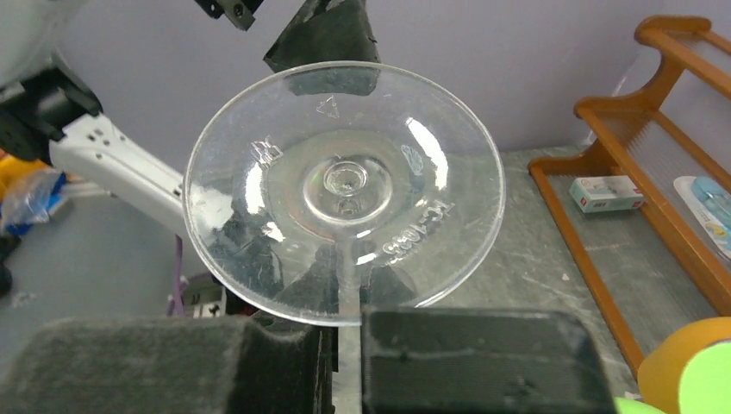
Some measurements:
Find out if the spot at (525, 48) is farther than 200 cm from the camera
Write 1 for yes and 0 for no. Answer: 0
Which of the spot at (164, 237) and the spot at (197, 310) is at the greater distance from the camera? Answer: the spot at (164, 237)
If you stretched a string from the spot at (197, 310) straight to the spot at (528, 265), how long would it be, in centimeters? Answer: approx. 50.4 cm
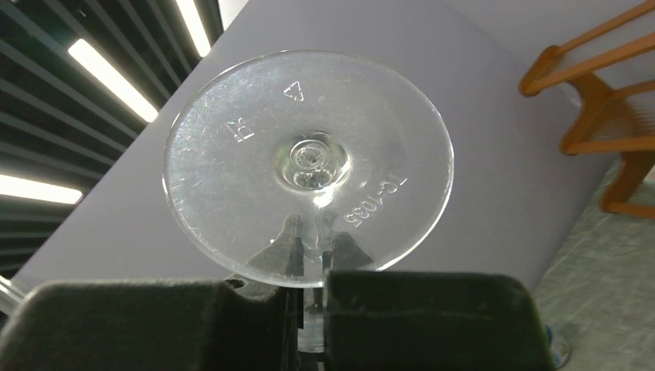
Find out if the spot at (551, 210) is farther than 30 cm from the camera
Write 1 for yes and 0 for no. Answer: 1
Which of the spot at (127, 97) and the spot at (575, 99) is at the greater distance from the camera? Answer: the spot at (127, 97)
If you stretched a string from the spot at (22, 153) straight to the spot at (127, 97), how long would it be, in centimeters? Answer: approx. 70.5 cm
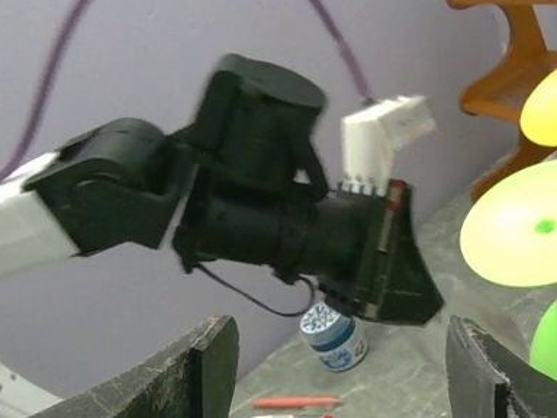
Find out if the spot at (314, 35) is farther than 49 cm from the camera
Write 1 for yes and 0 for no. Answer: 1
Which of the spot at (234, 244) and the spot at (388, 399) is at the greater distance from the camera? Answer: the spot at (388, 399)
If you stretched a string from the spot at (174, 169) straight to the spot at (388, 399), how long would it be, in centimeters? Answer: approx. 43.3 cm
